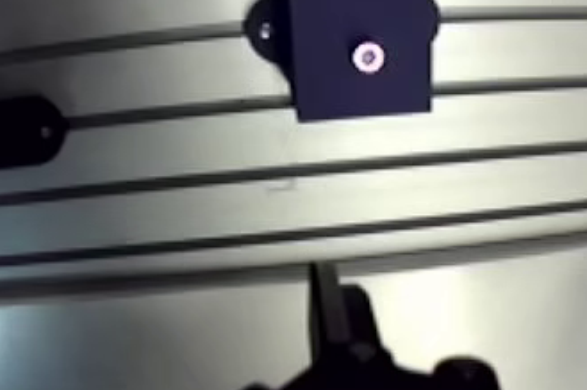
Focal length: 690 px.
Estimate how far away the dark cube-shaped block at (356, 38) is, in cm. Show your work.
Actual size ≈ 7.7 cm
Opposite edges: (290, 45), (434, 32)
Size in pixels = sqrt((434 - 290)^2 + (45 - 32)^2) = 145 px
Distance = focal length * actual size / size in pixels = 690 * 7.7 / 145 = 36.6 cm
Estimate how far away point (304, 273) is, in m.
0.490
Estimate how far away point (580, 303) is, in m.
0.515
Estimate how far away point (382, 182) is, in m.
0.464
